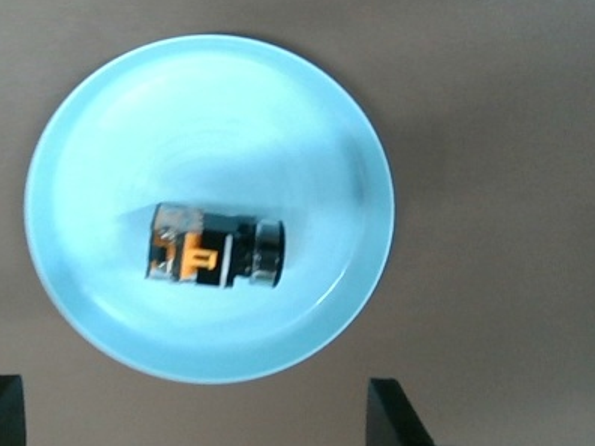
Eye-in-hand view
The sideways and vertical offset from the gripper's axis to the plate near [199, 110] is 0.6 centimeters left and 9.0 centimeters up.
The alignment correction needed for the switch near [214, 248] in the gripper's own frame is 0.2 centimeters right and 2.4 centimeters up.
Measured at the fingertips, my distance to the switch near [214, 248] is 11.8 centimeters.
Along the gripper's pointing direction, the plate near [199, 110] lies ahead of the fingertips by 13.4 centimeters.
